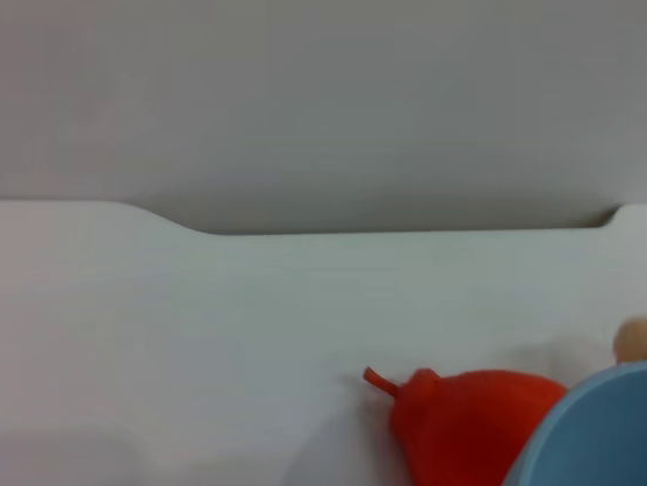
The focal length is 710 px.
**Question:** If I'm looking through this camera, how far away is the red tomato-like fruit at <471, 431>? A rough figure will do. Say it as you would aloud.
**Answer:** Twenty-nine centimetres.

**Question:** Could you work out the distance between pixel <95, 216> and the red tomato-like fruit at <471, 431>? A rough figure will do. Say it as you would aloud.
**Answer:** Twenty centimetres.

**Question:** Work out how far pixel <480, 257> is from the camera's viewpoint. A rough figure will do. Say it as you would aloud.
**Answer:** Forty-four centimetres.

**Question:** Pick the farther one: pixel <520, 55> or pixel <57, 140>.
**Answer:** Pixel <520, 55>.

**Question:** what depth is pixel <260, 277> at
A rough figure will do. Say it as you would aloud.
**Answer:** Thirty-six centimetres.

